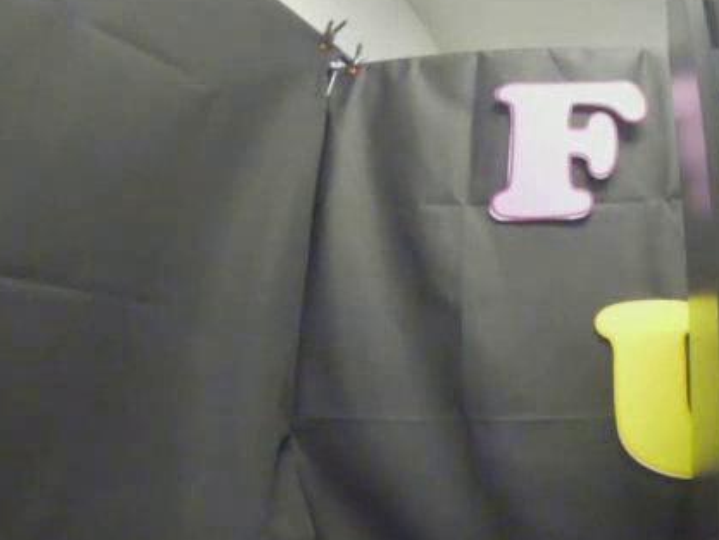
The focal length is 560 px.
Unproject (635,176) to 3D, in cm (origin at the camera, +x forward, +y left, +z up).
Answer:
(88.5, -47.8, 20.2)

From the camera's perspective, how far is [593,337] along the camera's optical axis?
792 millimetres

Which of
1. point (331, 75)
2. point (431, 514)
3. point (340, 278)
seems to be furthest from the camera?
point (331, 75)

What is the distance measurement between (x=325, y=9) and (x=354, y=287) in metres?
1.45

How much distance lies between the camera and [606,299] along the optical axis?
31.85 inches

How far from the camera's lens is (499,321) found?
2.833 feet

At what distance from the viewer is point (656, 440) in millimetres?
674

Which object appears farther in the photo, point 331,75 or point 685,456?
point 331,75

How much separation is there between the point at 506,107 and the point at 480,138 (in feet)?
0.32

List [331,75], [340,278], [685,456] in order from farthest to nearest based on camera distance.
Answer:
[331,75], [340,278], [685,456]

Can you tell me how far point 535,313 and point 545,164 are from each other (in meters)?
0.33

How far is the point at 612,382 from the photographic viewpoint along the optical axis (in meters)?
0.75

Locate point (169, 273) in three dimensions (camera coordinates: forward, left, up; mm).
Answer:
(789, 287, 2)

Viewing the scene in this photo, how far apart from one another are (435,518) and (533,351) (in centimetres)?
34.5

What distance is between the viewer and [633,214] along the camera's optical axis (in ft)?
2.80

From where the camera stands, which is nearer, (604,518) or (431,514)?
(604,518)

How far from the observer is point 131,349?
705 mm

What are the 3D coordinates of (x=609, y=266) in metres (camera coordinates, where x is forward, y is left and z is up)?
(0.830, -0.404, 0.011)

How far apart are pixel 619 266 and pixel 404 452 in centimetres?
49.4

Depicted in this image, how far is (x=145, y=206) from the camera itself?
0.77 meters

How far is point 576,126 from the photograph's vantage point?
98.6 cm

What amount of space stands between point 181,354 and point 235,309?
0.14m

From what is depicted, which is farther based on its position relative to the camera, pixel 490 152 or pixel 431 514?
pixel 490 152
